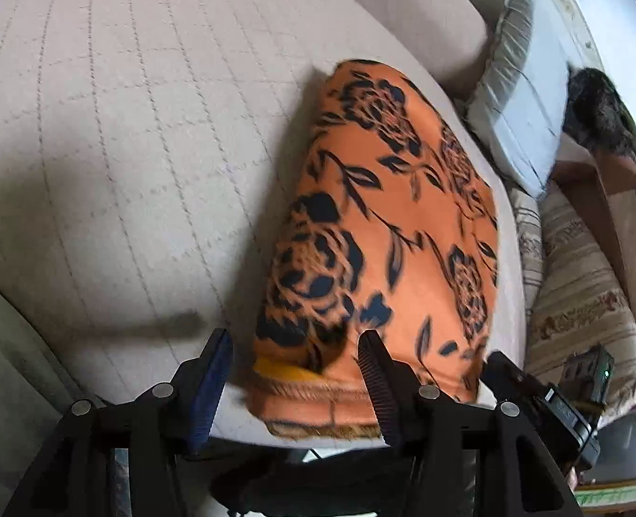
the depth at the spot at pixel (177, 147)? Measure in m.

0.143

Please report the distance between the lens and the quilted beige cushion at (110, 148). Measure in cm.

11.7

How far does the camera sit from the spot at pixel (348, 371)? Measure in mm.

131

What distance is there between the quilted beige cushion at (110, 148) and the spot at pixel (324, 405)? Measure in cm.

17.3

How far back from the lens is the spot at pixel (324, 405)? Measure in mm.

129

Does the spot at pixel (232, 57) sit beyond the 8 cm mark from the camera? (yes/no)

yes

